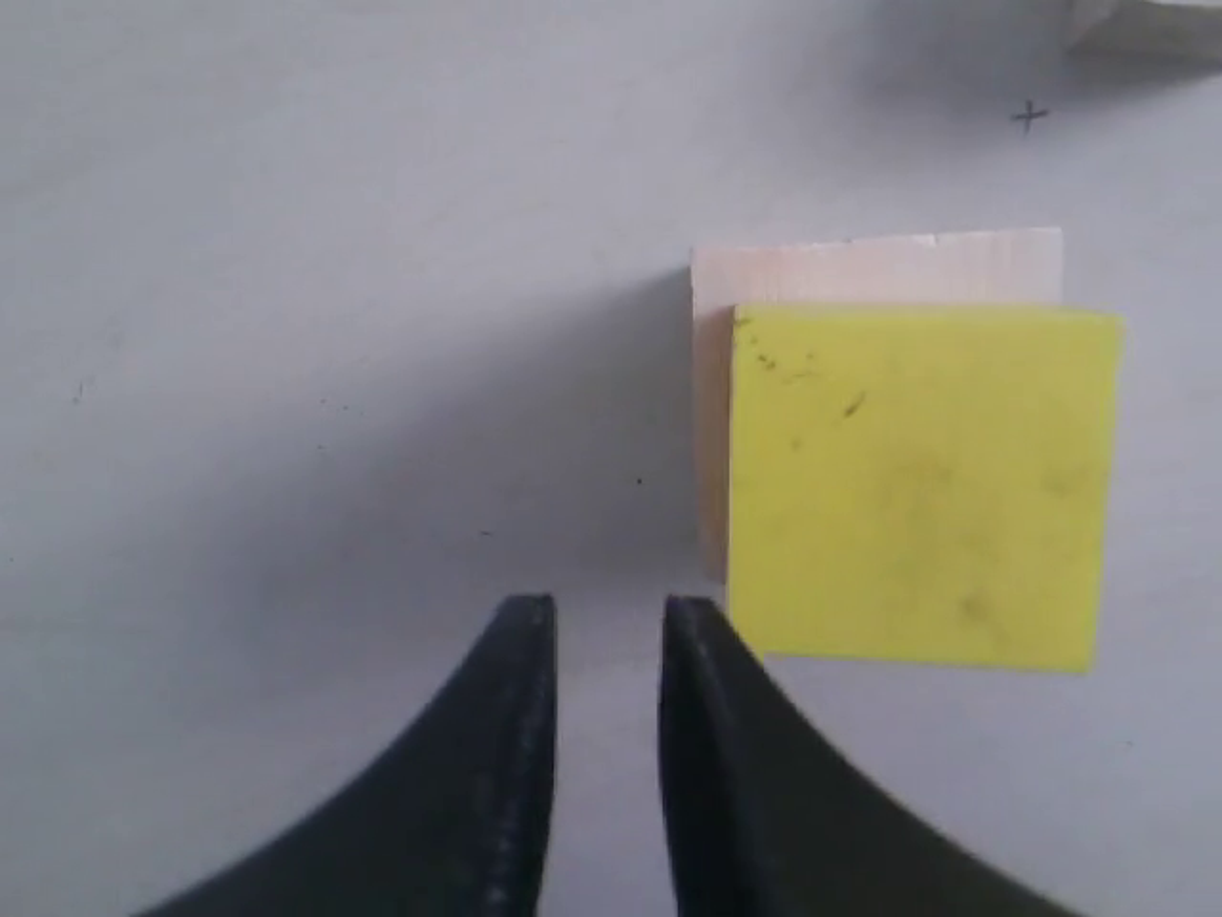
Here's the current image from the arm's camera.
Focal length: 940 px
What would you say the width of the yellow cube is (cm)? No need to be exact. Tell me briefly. Somewhere near 6cm.
